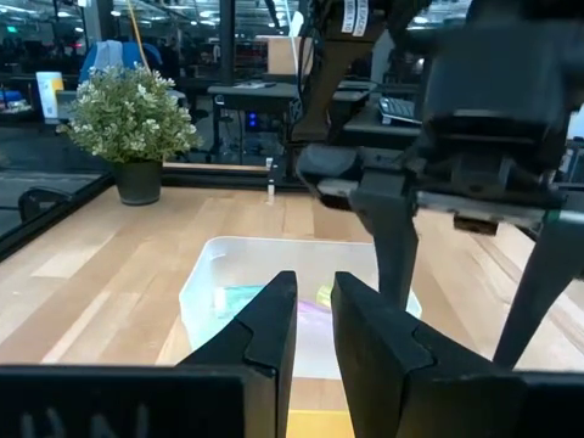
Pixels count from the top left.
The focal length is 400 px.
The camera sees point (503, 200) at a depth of 190 mm.
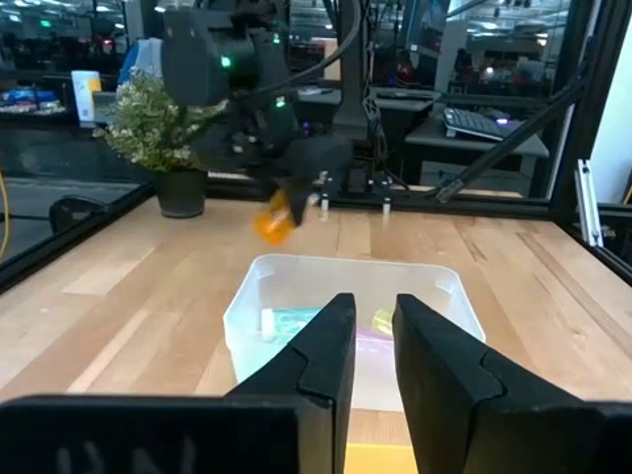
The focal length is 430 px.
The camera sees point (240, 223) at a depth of 678 mm.
